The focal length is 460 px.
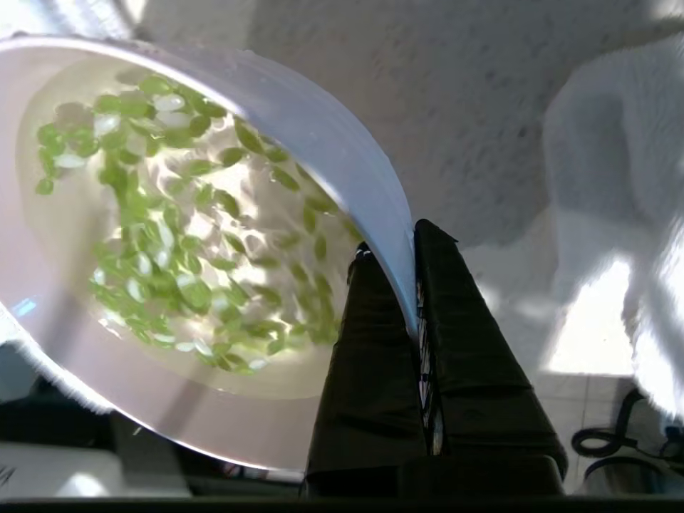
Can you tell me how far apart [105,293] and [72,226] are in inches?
0.98

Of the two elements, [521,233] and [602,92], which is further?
[521,233]

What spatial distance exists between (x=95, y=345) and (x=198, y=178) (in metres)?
0.072

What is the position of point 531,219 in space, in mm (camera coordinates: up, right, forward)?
(14, 74, 175)

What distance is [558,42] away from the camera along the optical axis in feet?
0.463

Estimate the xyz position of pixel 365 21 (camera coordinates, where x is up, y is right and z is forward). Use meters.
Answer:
(0.079, 0.008, 0.154)

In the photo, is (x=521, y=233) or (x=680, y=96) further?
(x=521, y=233)

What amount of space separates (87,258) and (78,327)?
0.079ft

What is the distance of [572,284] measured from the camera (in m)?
0.183

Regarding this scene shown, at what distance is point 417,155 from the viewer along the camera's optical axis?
0.172 m

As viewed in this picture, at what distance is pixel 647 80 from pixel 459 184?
69 mm

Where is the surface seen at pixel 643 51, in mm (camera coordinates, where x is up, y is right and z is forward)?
(61, 89, 129)

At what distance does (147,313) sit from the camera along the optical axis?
6.45 inches

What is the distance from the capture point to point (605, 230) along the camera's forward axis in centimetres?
15.6

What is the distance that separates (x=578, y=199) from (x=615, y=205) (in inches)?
0.51

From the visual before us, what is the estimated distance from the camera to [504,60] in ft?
0.487

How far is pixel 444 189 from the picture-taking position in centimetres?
17.8

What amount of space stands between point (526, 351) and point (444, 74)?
0.430ft

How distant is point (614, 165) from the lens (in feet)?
0.468

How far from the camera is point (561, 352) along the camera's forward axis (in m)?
0.204
